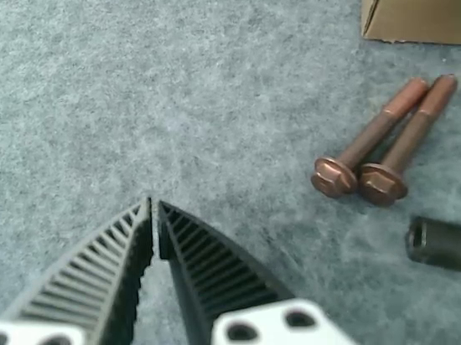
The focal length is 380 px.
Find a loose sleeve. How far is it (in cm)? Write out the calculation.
Pixel: (434, 243)
Edges: (430, 265), (440, 220)
Size in the image = √((440 − 430)² + (265 − 220)²) = 46 px
True size ≈ 1.7 cm
Depth = focal length × true size ÷ size in the image = 380 × 1.7 ÷ 46 = 14.0 cm
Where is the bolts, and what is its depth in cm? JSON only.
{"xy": [366, 138], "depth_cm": 16.5}
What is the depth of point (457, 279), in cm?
14.4
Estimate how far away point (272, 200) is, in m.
0.169
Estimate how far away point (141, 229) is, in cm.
10.9
